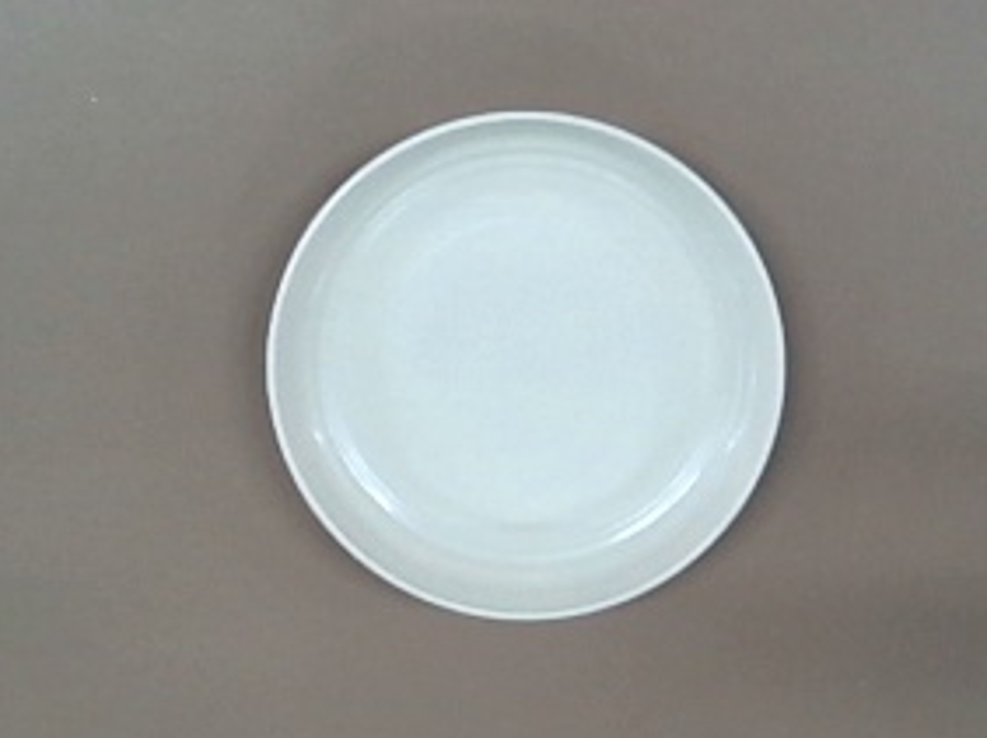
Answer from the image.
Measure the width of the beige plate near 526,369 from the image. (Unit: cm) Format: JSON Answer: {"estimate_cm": 20.0}
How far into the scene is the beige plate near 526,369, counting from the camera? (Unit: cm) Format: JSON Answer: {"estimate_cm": 53.8}
